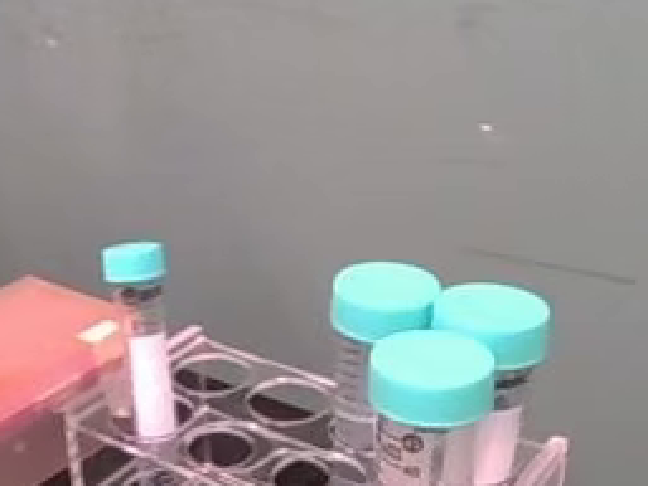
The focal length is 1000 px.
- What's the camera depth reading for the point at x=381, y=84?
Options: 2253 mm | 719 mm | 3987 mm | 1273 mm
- 719 mm
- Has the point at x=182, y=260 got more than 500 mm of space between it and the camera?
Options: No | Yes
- Yes
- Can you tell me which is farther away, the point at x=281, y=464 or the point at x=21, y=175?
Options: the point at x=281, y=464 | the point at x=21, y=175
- the point at x=21, y=175
